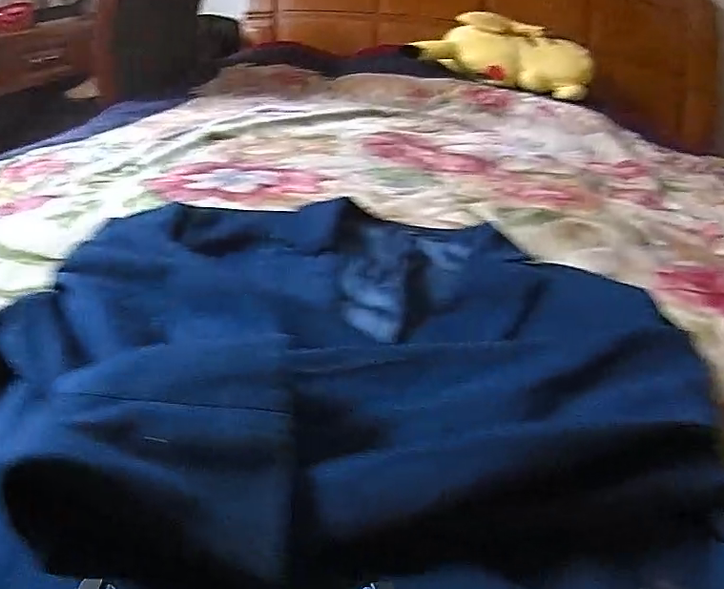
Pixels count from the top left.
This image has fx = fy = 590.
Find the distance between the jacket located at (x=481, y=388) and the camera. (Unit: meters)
It's about 0.286 m away.

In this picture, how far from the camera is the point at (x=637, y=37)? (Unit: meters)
1.502 m.

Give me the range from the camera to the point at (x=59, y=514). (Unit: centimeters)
Around 16.1 cm.

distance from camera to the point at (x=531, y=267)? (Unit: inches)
About 16.5 in from the camera.

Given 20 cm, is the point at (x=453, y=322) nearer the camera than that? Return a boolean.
False

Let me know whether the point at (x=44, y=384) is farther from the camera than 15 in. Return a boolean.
False

